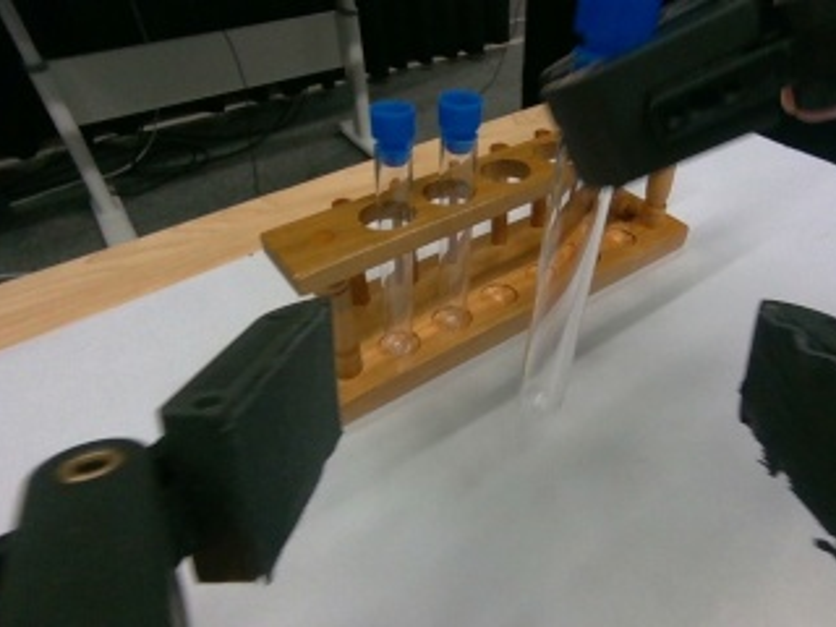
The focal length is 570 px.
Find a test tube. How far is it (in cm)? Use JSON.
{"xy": [458, 100], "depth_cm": 20.9}
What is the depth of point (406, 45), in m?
2.269
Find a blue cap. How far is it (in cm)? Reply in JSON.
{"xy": [390, 111], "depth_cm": 20.2}
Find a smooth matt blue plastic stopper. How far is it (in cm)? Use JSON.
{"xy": [604, 27], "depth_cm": 11.1}
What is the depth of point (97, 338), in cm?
29.2
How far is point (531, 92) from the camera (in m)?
1.472
